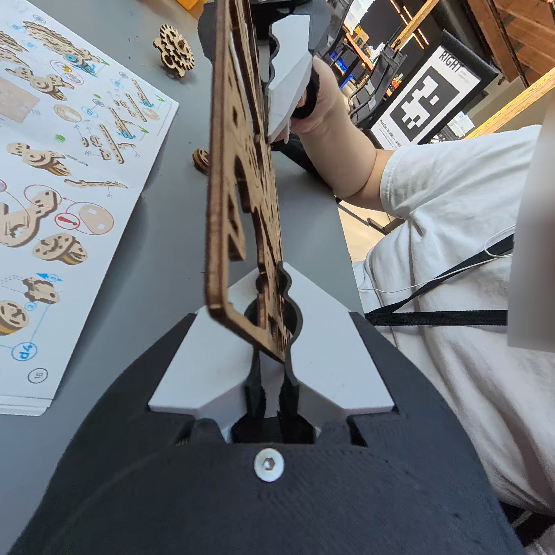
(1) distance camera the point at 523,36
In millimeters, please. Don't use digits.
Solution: Four thousand nine hundred sixty-three millimetres
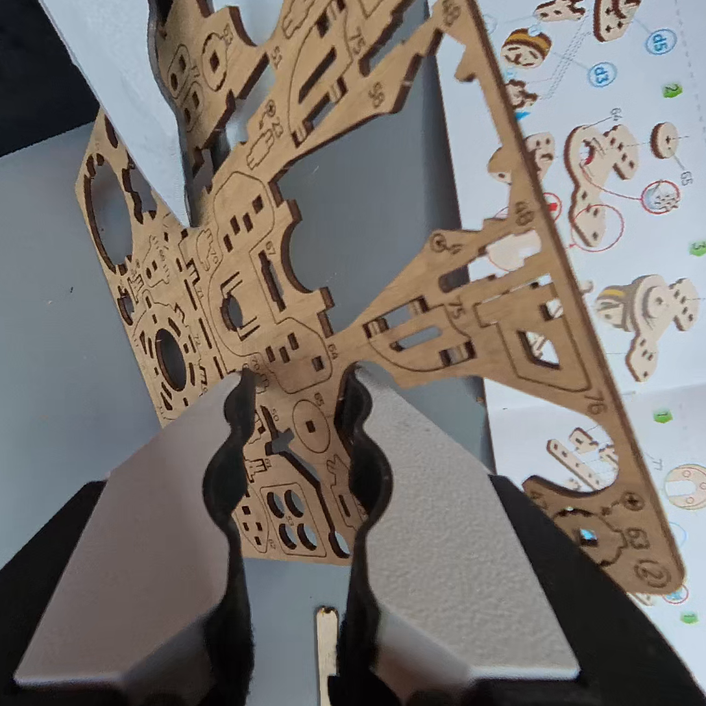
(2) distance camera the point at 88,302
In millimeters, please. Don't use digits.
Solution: Two hundred thirty millimetres
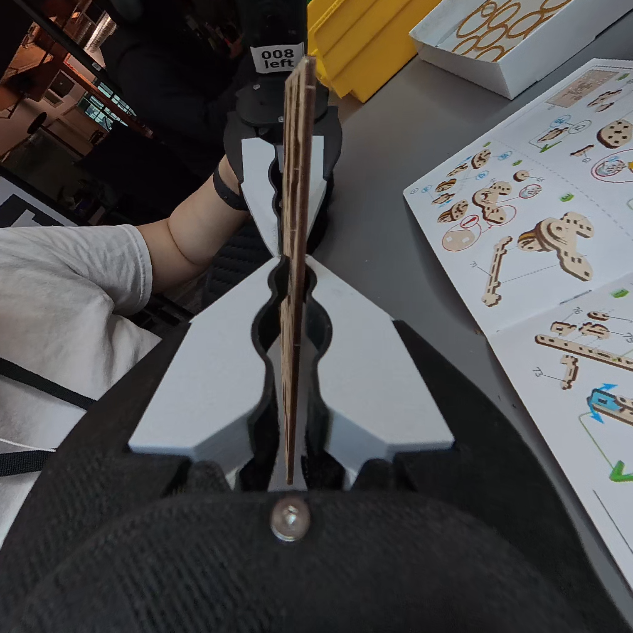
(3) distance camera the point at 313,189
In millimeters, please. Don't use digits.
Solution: Two hundred twenty-seven millimetres
